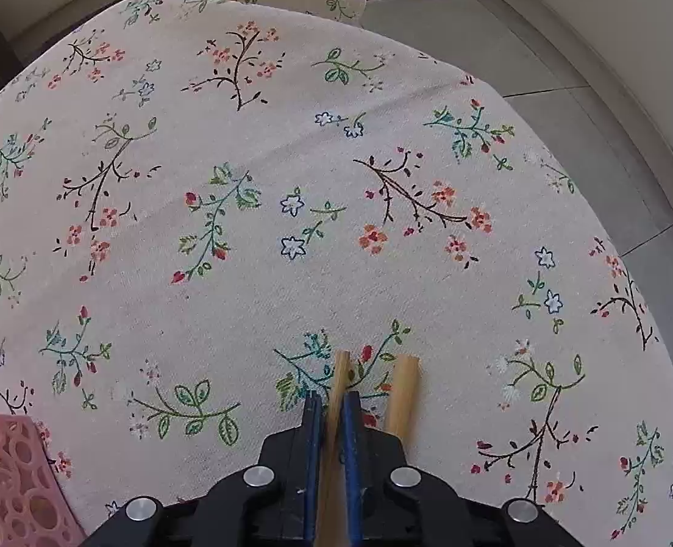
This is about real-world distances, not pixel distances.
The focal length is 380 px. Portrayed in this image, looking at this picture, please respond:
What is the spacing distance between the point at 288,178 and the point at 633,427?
18.2 centimetres

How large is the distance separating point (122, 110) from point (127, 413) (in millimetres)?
144

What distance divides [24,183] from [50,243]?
48 millimetres

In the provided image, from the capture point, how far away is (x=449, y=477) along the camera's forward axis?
0.112 meters

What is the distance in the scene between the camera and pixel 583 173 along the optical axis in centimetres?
46.0

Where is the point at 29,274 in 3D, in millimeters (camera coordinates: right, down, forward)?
(-144, -4, 133)

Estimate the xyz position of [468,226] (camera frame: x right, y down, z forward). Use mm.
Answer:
(51, -19, 140)

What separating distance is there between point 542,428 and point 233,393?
114 millimetres

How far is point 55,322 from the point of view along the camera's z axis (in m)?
0.128

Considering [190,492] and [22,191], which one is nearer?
[190,492]

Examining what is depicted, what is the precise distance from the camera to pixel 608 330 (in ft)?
0.418

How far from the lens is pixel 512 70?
52.0 cm

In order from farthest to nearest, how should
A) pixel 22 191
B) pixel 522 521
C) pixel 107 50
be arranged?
pixel 107 50
pixel 22 191
pixel 522 521

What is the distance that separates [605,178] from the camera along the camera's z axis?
460mm

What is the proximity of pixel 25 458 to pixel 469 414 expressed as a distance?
17.5 cm

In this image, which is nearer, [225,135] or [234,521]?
[234,521]

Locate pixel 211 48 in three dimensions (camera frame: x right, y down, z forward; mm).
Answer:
(-65, -121, 166)

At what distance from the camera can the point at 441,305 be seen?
5.15 inches

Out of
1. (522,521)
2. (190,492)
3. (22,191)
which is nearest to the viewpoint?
(522,521)

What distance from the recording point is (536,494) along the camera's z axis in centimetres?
10.9

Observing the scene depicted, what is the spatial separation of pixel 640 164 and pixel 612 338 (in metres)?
0.585

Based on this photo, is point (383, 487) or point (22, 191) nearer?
point (383, 487)

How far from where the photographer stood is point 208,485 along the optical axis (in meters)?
0.110
